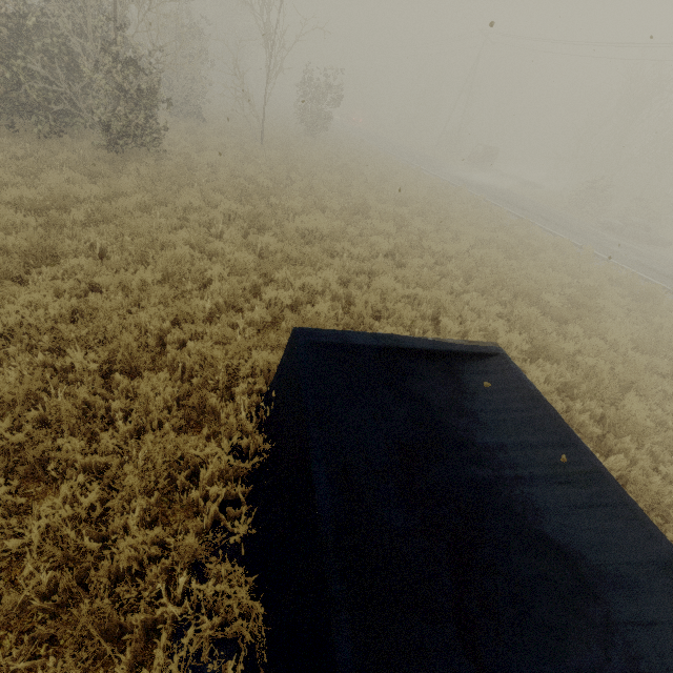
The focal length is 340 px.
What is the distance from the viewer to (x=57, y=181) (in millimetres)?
8734

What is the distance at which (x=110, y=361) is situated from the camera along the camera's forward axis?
4707mm

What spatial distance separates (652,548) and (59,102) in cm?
1793

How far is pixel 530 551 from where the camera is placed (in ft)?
9.09

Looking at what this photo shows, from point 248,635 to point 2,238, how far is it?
7.80 metres

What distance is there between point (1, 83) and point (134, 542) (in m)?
14.6

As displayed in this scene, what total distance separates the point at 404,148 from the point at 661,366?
34.6 meters

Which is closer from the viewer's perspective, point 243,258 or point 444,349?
point 444,349

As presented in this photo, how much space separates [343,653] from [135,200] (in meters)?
9.64

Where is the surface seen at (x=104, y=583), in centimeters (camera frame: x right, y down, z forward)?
(-182, 194, 264)

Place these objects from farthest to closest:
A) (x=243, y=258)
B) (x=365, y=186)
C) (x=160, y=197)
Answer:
(x=365, y=186) → (x=160, y=197) → (x=243, y=258)

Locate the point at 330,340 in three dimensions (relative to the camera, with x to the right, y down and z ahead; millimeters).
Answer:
(-66, 42, 3855)

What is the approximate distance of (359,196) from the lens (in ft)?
44.7

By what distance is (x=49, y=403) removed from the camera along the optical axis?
3512mm

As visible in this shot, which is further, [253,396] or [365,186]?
[365,186]

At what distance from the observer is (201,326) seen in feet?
17.7

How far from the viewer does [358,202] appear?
12.6 m

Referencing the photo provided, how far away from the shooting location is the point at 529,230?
52.5 feet

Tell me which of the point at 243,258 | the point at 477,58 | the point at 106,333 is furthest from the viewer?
the point at 477,58

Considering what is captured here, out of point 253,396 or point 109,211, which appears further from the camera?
point 109,211

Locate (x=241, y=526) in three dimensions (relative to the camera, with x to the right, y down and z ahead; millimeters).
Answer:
(-887, 1769, 3137)

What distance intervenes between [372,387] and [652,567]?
2.64 meters
